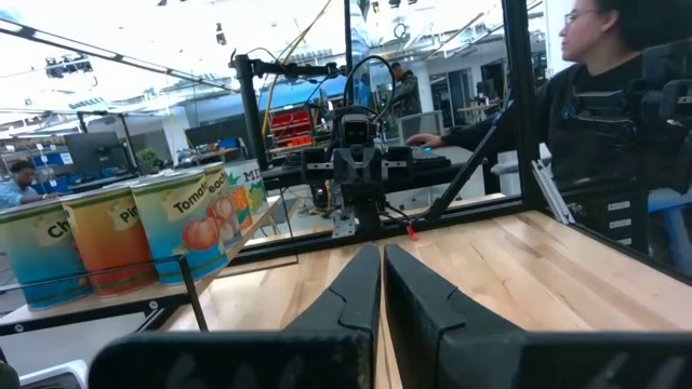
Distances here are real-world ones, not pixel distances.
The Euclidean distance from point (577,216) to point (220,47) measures 4.47 meters.
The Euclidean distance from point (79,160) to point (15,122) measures 1.13 meters.
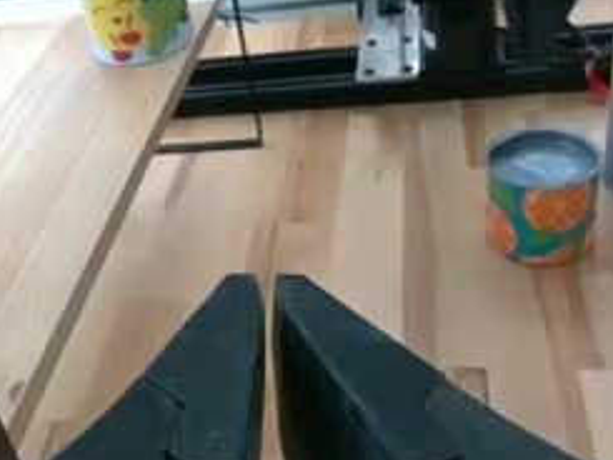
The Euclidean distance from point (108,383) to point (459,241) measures 0.23 meters.
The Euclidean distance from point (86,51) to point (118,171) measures 0.15 meters.
